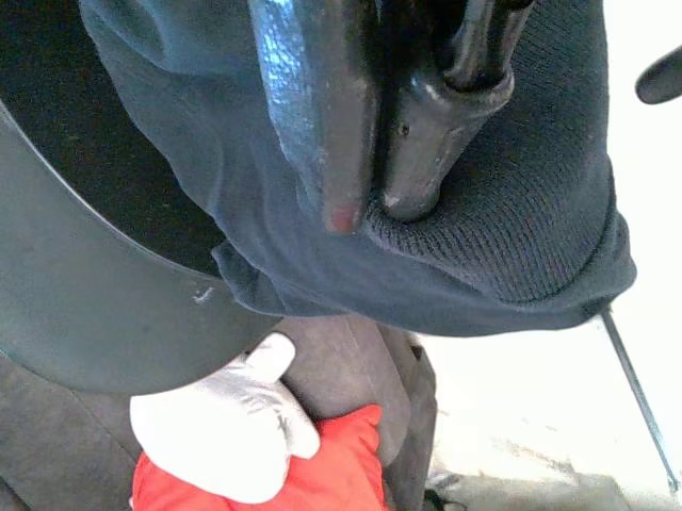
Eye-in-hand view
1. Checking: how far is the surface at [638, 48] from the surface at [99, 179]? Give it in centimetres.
The surface at [638, 48] and the surface at [99, 179] are 74.2 centimeters apart.
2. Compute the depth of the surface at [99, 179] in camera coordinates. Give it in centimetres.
From where the picture was taken, the surface at [99, 179] is about 27.5 centimeters away.
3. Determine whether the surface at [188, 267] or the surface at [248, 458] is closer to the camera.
The surface at [188, 267] and the surface at [248, 458] differ in depth, and the closer of them is the surface at [188, 267].
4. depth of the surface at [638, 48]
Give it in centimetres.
Relative to the camera, the surface at [638, 48] sits at a depth of 62.7 centimeters.
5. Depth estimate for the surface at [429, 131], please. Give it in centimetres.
From the look of it, the surface at [429, 131] is 6.2 centimeters from the camera.
